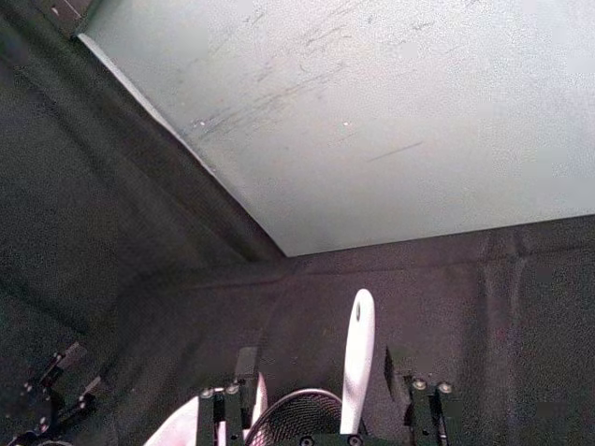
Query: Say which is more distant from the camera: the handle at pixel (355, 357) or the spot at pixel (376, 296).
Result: spot at pixel (376, 296)
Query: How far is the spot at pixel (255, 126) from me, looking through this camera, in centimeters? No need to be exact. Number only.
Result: 79
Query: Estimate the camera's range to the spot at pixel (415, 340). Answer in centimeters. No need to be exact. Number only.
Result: 33
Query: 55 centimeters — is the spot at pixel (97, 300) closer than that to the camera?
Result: no
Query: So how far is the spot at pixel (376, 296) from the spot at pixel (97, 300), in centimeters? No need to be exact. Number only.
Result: 75
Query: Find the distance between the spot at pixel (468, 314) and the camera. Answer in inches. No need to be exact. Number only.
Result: 13
